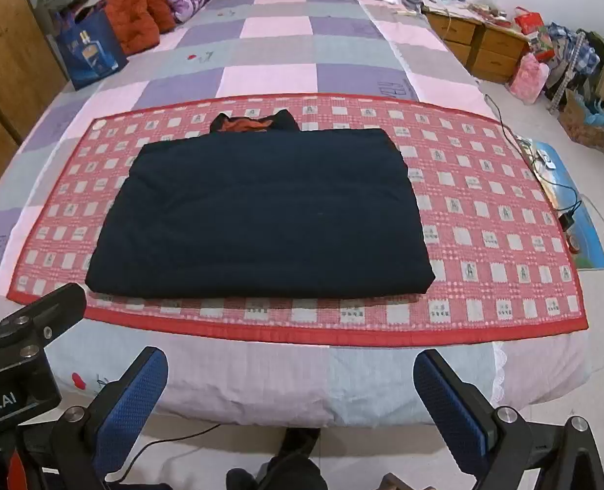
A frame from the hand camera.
How far is the dark navy padded garment at (263, 217) from me, looking through this camera? In cm, please. Roughly is fine. Answer in JSON. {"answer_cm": 54}
Give a pixel on a red-and-white checked mat, and its distance along the optical axis in cm. Answer in JSON. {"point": [488, 237], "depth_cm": 57}
Say how far pixel (361, 385) is from the blue bag at (90, 51). In cm, please. Roughly is fine. Answer in JSON. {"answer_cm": 161}
Which lies at a shorter distance from the camera: pixel (444, 135) or pixel (505, 63)? Answer in JSON. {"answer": "pixel (444, 135)"}
